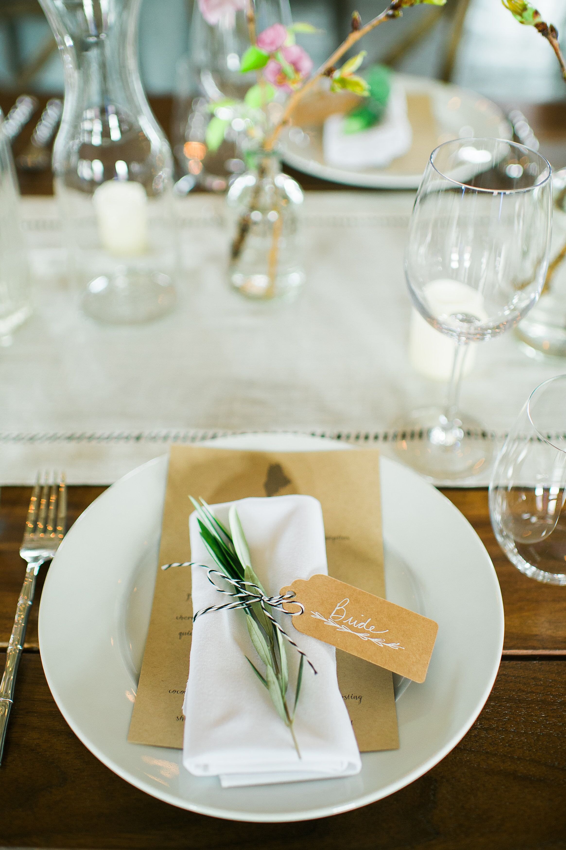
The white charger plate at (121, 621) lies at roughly 58.7 centimeters from the camera.
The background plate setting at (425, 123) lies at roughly 110.0 centimeters from the camera.
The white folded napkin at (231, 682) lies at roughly 53.2 centimeters from the camera.
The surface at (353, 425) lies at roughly 77.2 centimeters from the camera.
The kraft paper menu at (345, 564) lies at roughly 62.5 centimeters from the camera.
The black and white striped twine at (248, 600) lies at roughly 56.4 centimeters from the camera.
